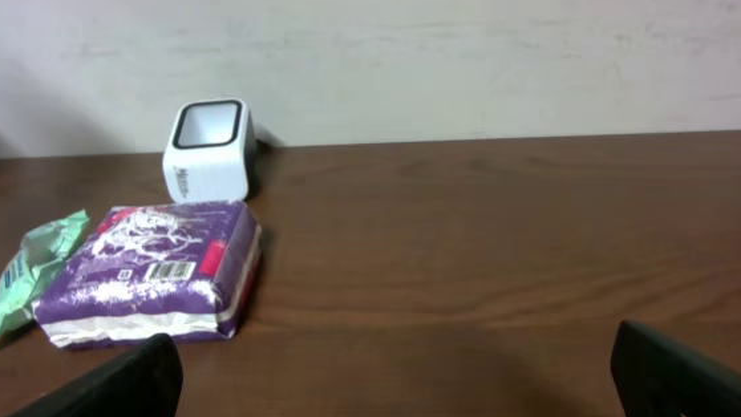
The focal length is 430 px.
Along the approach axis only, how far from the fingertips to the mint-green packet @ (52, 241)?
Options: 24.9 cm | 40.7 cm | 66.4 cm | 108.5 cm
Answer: 24.9 cm
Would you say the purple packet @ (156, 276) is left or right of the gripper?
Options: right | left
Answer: left
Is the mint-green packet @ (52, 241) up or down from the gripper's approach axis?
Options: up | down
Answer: down
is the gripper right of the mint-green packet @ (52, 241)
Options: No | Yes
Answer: Yes
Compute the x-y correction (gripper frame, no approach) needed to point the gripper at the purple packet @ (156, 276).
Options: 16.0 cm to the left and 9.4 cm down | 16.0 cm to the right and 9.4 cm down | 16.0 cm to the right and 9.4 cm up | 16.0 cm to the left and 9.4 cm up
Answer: 16.0 cm to the left and 9.4 cm down
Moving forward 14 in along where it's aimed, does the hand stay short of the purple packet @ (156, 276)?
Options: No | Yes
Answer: No
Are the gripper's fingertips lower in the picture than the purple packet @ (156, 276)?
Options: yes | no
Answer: yes
